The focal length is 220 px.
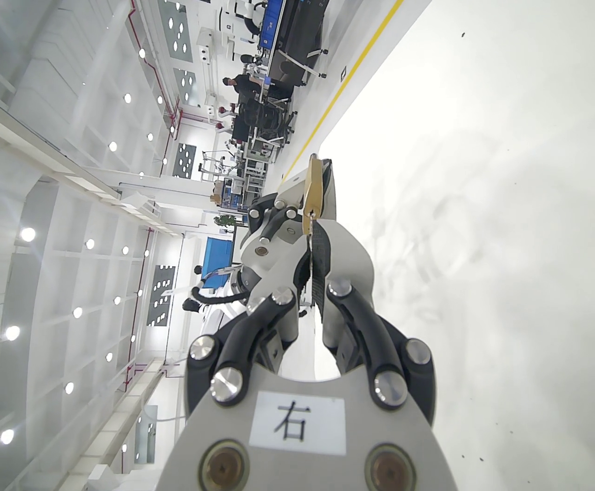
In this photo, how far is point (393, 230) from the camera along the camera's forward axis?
0.307 meters

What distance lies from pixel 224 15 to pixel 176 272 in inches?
226.20

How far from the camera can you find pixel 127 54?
4082 millimetres

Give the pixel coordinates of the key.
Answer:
(307,226)

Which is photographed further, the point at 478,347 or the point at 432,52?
the point at 432,52

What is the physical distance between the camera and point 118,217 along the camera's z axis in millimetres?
5024

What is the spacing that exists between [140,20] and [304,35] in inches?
160.87

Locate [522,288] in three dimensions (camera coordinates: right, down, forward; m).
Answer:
(0.165, 0.041, 0.166)

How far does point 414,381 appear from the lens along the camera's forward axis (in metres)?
0.065

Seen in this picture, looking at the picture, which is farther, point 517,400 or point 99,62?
point 99,62

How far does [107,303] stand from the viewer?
4.772 meters

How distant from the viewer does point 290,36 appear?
253.6cm

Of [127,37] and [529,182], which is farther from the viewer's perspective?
[127,37]

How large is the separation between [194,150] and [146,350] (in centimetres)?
550.9

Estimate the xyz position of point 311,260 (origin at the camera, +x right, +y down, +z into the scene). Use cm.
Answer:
(0.3, 1.2, 11.0)

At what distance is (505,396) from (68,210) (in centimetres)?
560.7

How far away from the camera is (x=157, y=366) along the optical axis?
540.3 centimetres

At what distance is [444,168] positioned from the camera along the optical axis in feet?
0.792
